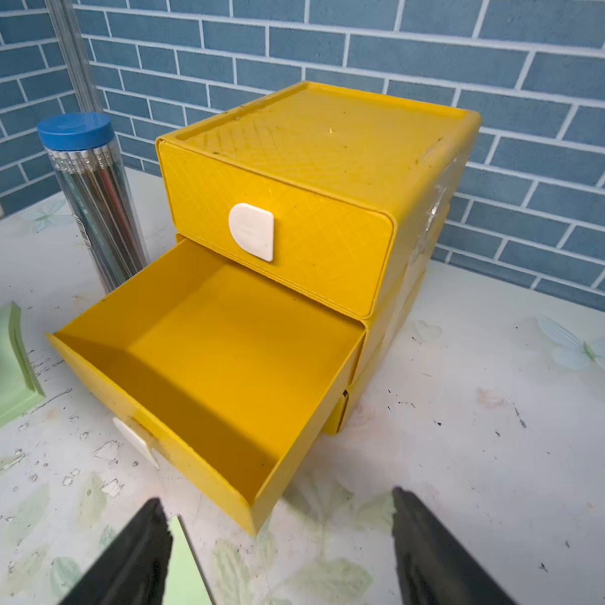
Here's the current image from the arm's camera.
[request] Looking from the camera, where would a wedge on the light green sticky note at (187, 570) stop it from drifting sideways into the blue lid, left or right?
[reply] Left.
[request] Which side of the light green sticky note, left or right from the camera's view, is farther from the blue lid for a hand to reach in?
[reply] Right.
